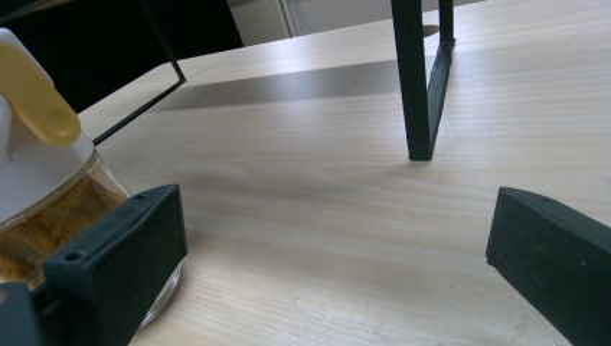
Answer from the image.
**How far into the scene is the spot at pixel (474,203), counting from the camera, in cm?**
~12.7 cm.

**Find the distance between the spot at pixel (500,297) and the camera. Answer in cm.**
~9.6 cm.

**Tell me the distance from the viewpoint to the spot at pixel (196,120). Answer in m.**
~0.280 m.

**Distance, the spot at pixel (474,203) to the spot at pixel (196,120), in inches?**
~9.2 in.

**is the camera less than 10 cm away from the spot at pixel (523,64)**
No.

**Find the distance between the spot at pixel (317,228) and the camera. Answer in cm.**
~14.0 cm.

